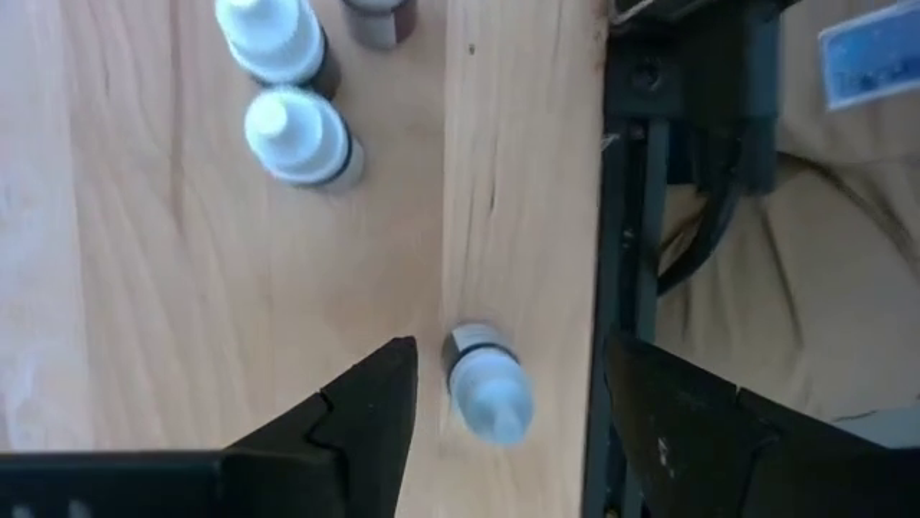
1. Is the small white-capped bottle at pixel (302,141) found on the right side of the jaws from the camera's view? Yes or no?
No
